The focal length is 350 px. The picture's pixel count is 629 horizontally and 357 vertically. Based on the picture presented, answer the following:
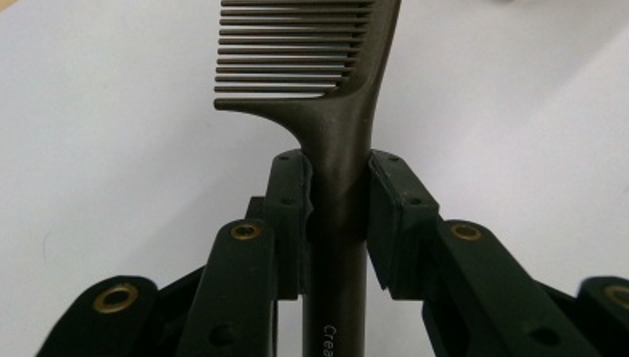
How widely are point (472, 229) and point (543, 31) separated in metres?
0.174

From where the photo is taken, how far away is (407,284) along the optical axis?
8.3 centimetres

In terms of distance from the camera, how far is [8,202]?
17.3cm

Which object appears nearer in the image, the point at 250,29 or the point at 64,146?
the point at 250,29

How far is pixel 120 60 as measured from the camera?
0.622 feet

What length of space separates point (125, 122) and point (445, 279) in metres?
0.176

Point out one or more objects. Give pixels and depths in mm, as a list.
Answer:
- dark plastic comb [325, 84]: 96 mm

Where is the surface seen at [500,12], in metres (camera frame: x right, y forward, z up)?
(0.103, 0.193, 0.093)

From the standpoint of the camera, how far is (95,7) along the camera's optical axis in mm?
197

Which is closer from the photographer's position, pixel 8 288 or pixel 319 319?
pixel 319 319

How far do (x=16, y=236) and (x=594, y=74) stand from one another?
0.308m

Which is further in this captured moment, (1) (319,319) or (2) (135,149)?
(2) (135,149)

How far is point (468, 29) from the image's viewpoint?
0.191m

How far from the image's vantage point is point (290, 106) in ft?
0.306

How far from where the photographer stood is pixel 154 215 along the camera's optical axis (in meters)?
0.171

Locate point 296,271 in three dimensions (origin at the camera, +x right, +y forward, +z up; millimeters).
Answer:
(-4, 81, -22)

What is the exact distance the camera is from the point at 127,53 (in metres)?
0.191

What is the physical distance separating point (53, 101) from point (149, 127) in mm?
56
